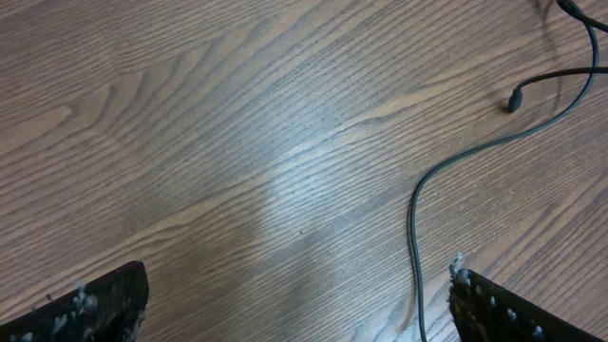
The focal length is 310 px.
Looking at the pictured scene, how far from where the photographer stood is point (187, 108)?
0.877ft

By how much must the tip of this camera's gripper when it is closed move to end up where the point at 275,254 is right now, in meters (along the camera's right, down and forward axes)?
(-0.024, 0.037, 0.171)

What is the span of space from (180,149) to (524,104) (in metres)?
0.33

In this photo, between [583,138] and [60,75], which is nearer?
[60,75]

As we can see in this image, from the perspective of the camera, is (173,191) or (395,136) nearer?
(173,191)

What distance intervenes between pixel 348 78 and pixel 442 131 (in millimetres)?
103

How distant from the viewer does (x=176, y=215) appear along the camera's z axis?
25.9 centimetres

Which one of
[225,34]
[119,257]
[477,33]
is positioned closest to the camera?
[119,257]

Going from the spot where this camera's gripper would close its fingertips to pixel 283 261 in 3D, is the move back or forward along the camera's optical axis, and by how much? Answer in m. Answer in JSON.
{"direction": "forward", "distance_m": 0.171}

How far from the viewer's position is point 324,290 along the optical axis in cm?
26.8

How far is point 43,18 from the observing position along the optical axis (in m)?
0.26

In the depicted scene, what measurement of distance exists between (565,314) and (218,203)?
0.34m

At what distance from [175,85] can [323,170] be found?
14.9cm

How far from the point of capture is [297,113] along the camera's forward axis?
27.8 cm

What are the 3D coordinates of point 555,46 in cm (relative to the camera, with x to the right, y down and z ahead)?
(26.0, -13.0, 31.7)

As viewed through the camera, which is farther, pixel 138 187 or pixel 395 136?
pixel 395 136

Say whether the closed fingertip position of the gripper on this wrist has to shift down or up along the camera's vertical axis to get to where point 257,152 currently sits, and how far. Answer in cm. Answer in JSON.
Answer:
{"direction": "up", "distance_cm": 5.0}

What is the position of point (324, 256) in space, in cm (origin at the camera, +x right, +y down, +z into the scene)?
(1.7, 7.5, 27.0)

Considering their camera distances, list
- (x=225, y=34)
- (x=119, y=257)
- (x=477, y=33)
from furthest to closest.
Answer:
(x=477, y=33), (x=225, y=34), (x=119, y=257)

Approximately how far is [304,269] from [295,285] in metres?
0.01

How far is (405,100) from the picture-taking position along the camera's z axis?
29.2 cm

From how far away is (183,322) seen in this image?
252 millimetres

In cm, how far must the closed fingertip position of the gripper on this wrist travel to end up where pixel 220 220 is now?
18.2

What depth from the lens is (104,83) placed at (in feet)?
0.86

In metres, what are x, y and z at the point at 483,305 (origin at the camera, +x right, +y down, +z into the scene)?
(0.046, 0.035, 0.079)

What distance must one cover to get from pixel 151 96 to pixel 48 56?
90 millimetres

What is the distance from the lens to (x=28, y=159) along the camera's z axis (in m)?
0.25
